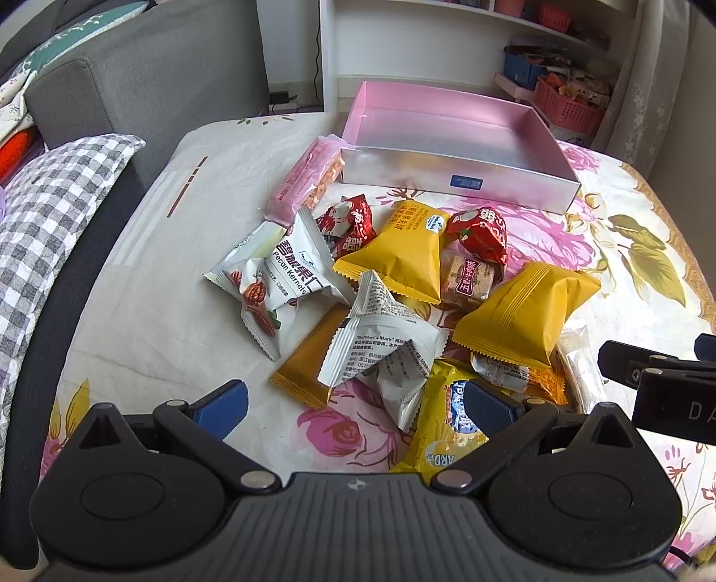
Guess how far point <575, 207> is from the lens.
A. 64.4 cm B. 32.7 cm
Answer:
B
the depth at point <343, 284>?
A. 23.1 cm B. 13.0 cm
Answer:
A
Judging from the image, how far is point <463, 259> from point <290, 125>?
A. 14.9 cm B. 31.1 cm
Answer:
B
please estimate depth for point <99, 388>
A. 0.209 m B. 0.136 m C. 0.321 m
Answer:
A
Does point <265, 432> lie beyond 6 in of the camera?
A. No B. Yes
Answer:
B
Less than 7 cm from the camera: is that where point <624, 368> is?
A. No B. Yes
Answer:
A
